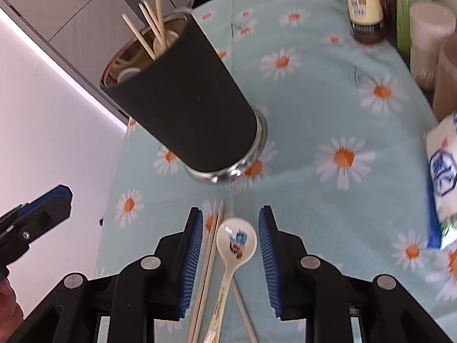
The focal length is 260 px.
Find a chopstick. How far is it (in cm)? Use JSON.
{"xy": [234, 288], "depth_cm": 22.2}
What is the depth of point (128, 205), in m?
0.352
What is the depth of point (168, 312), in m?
0.066
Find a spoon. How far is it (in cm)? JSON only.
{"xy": [234, 237], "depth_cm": 24.8}
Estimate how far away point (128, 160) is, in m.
0.408
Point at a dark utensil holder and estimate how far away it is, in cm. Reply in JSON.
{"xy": [186, 97], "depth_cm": 21.0}
